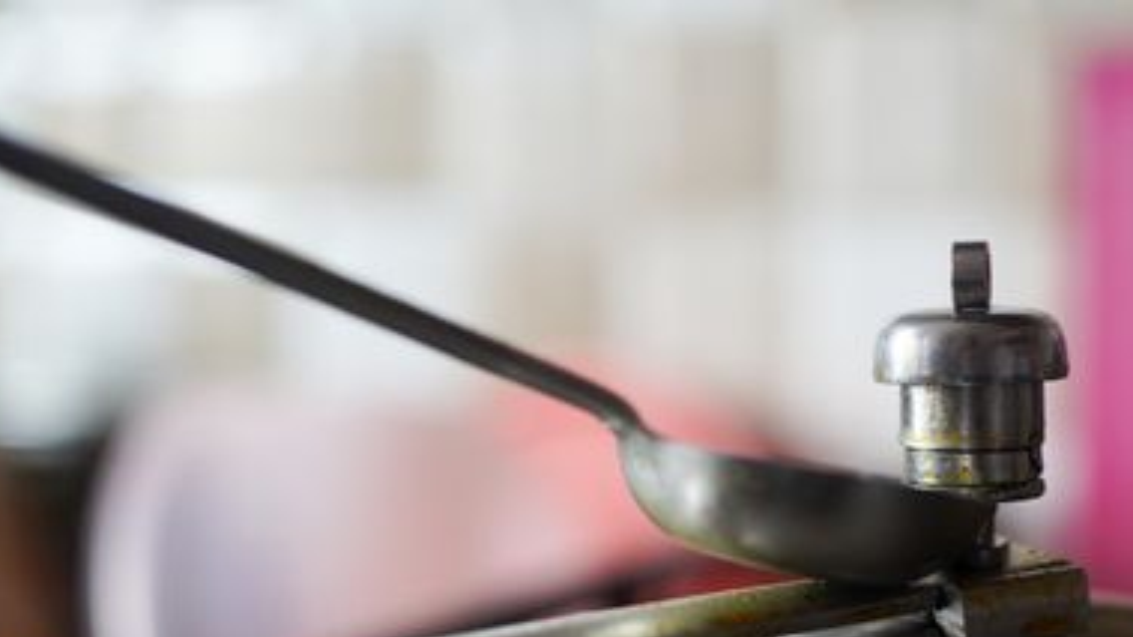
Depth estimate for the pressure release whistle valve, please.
45.4 cm
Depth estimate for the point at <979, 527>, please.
45.7 cm
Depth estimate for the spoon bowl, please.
43.5 cm
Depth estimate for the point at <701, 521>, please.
44.4 cm
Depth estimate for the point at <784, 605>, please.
45.1 cm
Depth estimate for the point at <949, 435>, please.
45.8 cm
